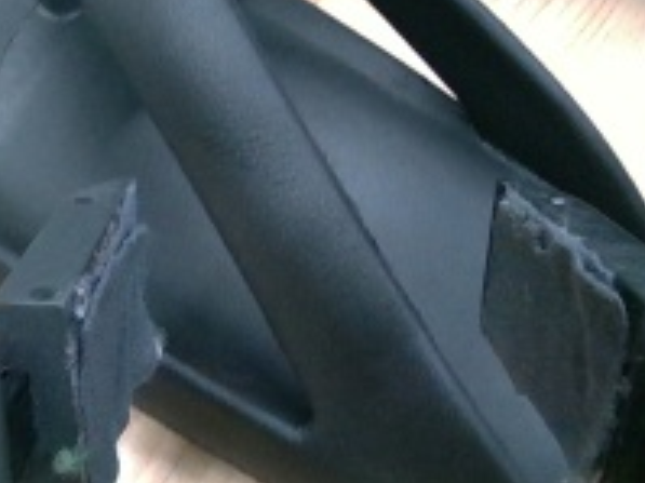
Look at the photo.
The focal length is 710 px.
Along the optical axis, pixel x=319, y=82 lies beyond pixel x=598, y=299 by 9.4 centimeters.
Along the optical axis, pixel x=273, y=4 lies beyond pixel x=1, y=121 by 2.8 centimeters.
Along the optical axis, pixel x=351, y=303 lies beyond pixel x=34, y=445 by 5.2 centimeters.
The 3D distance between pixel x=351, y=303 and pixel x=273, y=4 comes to 9.4 centimeters.
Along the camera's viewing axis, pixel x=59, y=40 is 16.6 centimeters out.
